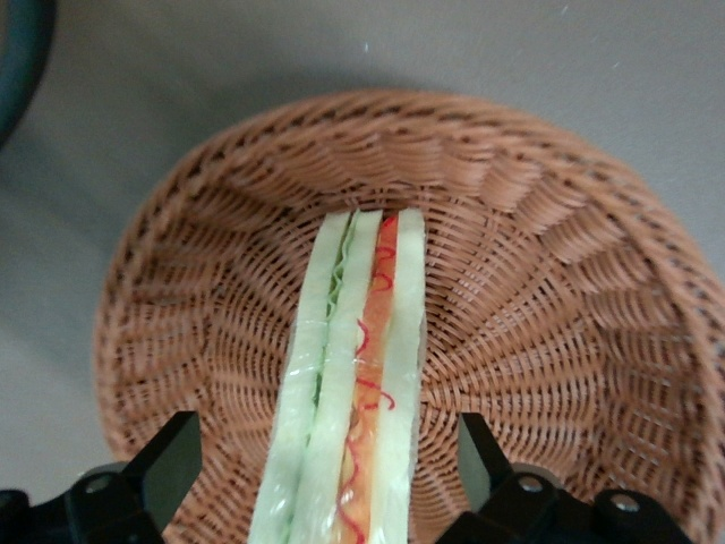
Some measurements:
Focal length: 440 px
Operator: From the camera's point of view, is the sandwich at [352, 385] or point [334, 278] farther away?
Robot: point [334, 278]
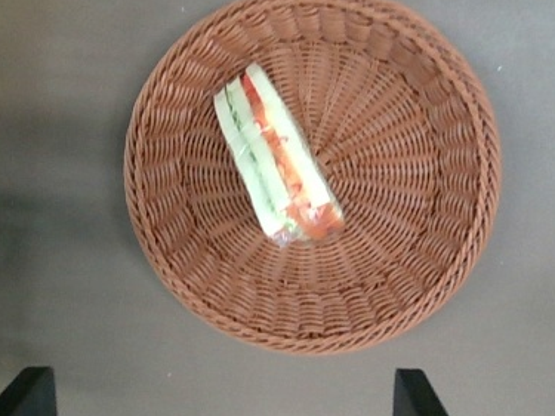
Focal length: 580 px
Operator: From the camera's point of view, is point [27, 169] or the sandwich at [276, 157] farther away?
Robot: point [27, 169]
